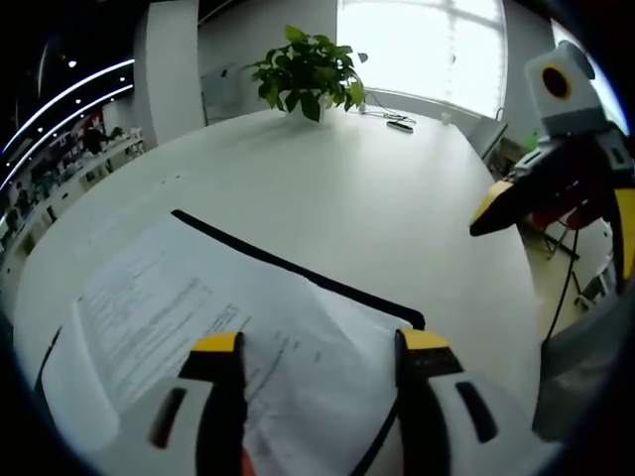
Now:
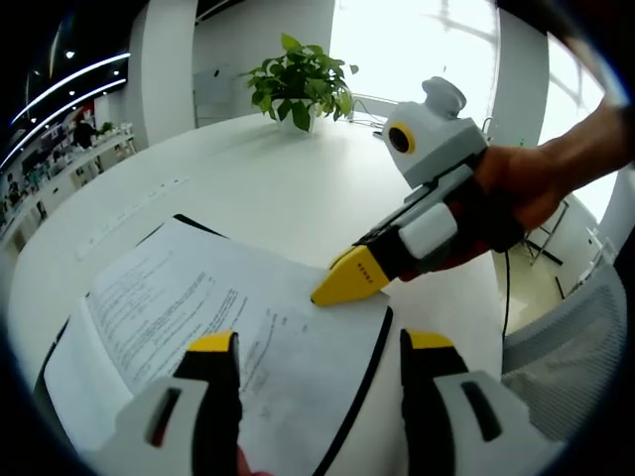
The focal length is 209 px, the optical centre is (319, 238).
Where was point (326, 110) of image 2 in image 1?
[337, 100]
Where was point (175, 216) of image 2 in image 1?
[172, 212]
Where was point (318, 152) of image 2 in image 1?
[330, 144]
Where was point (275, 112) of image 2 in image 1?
[283, 103]
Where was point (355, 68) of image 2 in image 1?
[364, 57]
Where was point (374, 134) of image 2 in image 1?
[388, 124]
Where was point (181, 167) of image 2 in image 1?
[184, 163]
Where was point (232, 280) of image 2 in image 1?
[226, 283]
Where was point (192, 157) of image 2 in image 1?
[197, 153]
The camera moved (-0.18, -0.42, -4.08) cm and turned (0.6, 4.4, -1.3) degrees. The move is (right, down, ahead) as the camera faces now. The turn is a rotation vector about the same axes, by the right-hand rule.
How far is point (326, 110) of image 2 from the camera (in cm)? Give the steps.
In image 1: (337, 100)
Lens distortion: too large to triangulate
Estimated depth ~ 65.6 cm
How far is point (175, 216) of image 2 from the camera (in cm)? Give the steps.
In image 1: (172, 212)
Lens distortion: too large to triangulate
Estimated depth ~ 26.4 cm
